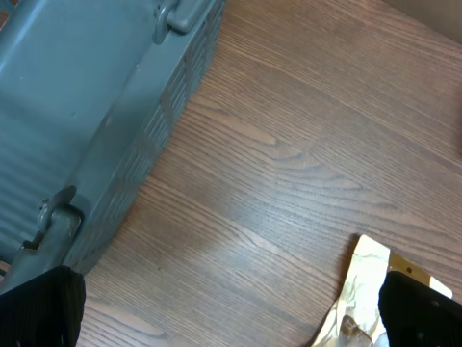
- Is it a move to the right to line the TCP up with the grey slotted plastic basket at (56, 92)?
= No.
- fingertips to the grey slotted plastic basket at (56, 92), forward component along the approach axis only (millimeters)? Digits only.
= 333
